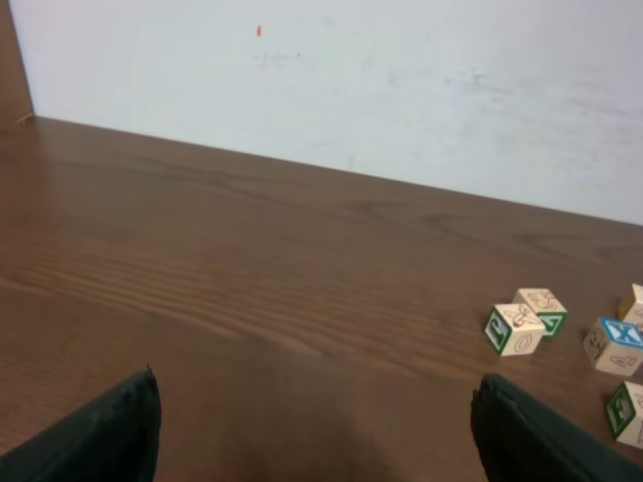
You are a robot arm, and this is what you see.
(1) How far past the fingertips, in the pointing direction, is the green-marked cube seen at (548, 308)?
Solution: about 22.3cm
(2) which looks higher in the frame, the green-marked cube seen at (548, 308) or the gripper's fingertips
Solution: the green-marked cube seen at (548, 308)
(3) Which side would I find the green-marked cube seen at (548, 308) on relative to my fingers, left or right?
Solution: right
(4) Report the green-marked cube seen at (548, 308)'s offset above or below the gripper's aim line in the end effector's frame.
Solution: 13.2cm down
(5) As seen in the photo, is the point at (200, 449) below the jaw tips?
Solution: yes
